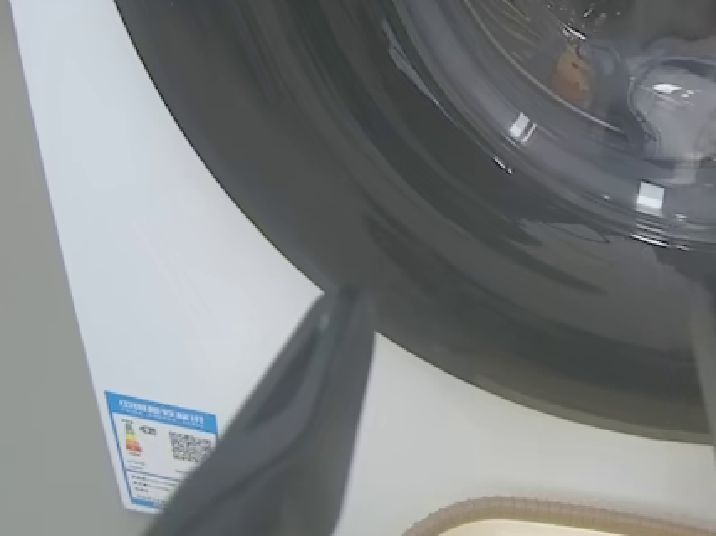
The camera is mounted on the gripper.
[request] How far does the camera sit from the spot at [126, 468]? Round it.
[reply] 0.64 meters.
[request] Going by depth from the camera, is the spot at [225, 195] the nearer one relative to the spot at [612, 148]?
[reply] No.
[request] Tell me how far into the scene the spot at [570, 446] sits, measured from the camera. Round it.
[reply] 0.48 meters.
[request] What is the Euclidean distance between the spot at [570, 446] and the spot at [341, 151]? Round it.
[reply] 0.23 meters.
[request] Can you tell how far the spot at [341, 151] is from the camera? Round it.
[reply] 0.39 meters.
